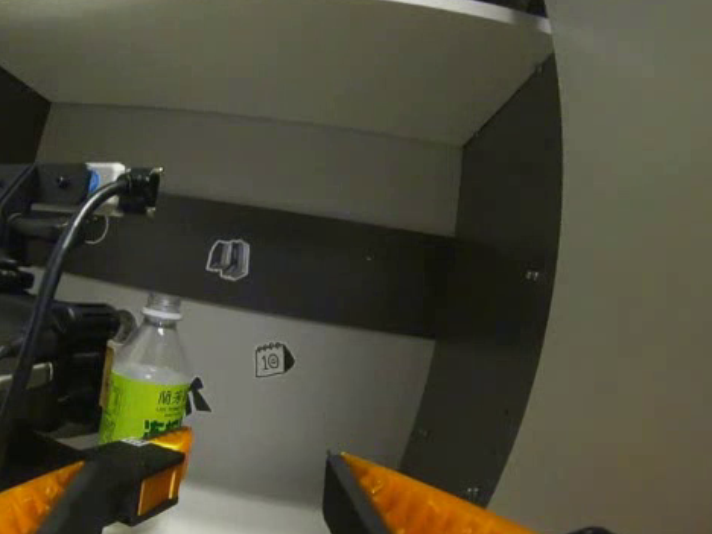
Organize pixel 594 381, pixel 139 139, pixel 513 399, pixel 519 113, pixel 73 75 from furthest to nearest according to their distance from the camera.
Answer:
pixel 139 139, pixel 73 75, pixel 519 113, pixel 513 399, pixel 594 381

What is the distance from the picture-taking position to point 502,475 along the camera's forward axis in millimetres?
223

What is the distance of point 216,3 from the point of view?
27.1cm

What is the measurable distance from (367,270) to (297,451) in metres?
0.21

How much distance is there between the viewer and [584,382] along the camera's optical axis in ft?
0.61

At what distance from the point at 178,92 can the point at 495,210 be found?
0.32 meters

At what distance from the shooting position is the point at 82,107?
458 millimetres

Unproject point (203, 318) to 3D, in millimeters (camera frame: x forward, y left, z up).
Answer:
(448, 145, -58)

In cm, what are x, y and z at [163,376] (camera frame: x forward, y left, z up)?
(31.4, 13.1, -8.9)

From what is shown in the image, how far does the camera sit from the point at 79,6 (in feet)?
0.86

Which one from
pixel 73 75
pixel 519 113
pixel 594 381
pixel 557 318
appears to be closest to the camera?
pixel 594 381

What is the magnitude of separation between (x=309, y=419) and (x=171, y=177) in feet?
1.01

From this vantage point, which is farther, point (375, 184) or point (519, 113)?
point (375, 184)

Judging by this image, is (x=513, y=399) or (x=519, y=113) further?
(x=519, y=113)

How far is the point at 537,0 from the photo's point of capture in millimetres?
260

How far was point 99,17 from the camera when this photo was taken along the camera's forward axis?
0.28 metres

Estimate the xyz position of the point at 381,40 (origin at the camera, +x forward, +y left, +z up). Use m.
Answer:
(0.305, -0.027, 0.175)

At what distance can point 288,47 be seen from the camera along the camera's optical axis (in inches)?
12.94

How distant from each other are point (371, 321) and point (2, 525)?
1.298ft

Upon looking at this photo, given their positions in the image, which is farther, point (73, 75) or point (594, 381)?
point (73, 75)

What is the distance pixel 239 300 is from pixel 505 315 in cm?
25.2

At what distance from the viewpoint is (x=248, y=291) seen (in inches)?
17.86

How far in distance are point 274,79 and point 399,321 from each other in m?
0.27
